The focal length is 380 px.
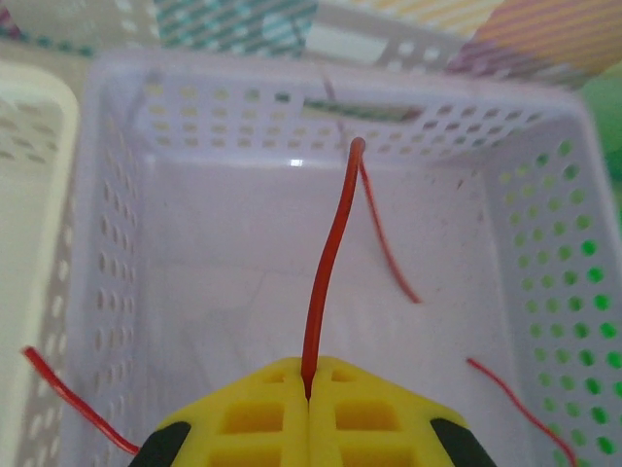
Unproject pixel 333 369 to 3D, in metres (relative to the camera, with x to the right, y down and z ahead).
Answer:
(0.006, 0.029, 0.083)

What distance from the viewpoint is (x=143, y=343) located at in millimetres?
201

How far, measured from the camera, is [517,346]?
0.819 ft

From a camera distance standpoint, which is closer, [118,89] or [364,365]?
[118,89]

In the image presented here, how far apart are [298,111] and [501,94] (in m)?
0.107

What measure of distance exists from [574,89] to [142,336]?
0.989 ft

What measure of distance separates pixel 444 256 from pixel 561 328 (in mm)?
78

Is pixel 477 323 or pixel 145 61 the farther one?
pixel 477 323

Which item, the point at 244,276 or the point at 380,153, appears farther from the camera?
the point at 380,153

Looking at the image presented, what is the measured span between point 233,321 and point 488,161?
0.662 ft

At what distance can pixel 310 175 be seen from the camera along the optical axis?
24.9 cm

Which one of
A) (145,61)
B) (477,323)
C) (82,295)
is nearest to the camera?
(82,295)

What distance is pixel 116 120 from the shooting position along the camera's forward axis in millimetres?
170

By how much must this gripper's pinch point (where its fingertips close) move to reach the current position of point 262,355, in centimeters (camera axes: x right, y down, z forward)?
(-2.5, 3.3, 12.4)

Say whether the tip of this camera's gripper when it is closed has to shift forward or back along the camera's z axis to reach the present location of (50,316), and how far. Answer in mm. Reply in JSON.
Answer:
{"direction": "forward", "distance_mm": 35}

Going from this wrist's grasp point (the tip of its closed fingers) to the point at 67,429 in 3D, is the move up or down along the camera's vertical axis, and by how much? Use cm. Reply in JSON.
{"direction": "down", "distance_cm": 2.7}

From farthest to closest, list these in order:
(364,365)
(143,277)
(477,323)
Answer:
(477,323), (364,365), (143,277)

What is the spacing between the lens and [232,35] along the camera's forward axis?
0.228 meters

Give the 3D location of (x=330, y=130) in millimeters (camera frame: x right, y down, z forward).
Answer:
(15, -60, 219)

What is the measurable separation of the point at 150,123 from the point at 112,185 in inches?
1.78

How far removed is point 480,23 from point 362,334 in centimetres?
18.6

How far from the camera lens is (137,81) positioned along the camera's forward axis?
0.163 m

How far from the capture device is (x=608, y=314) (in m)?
0.197

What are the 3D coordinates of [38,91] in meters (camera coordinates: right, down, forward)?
(-0.103, -0.055, 0.146)

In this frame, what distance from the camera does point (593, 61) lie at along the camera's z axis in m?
0.221

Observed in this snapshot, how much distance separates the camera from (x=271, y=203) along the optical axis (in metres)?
0.239

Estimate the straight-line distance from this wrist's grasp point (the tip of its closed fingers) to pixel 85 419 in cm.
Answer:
8.6
